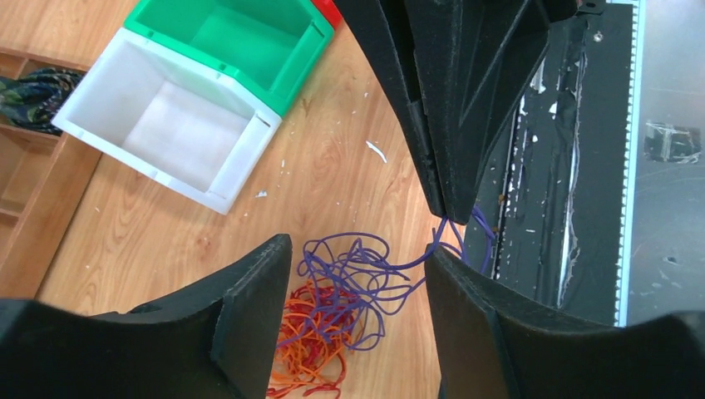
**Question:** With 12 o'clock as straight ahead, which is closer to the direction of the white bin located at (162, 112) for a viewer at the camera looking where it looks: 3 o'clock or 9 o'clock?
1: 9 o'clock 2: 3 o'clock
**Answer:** 1

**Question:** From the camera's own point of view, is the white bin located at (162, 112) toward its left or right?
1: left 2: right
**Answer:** 1

